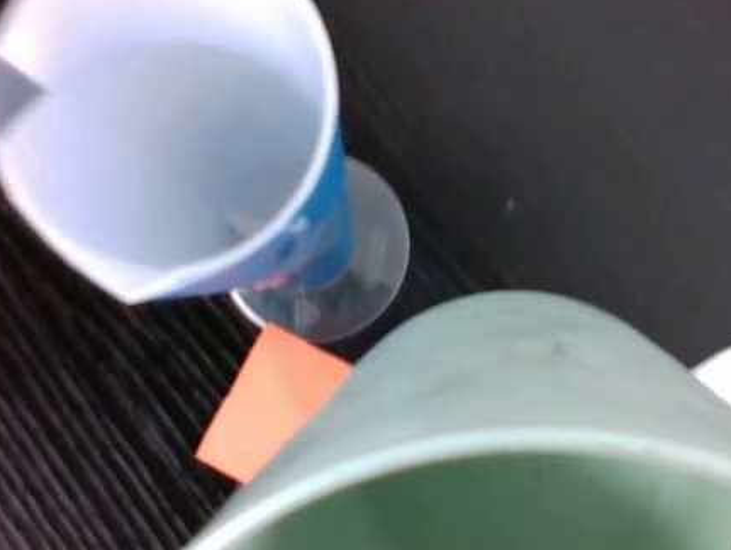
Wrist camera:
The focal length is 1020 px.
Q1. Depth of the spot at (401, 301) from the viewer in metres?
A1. 0.270 metres

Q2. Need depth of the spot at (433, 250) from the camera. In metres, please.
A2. 0.274 metres

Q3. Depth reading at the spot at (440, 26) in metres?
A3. 0.285 metres

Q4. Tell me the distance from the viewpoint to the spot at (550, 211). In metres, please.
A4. 0.273 metres

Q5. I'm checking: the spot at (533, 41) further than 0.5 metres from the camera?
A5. no

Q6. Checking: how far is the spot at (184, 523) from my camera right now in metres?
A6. 0.269 metres

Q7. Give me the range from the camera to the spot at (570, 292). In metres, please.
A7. 0.267 metres

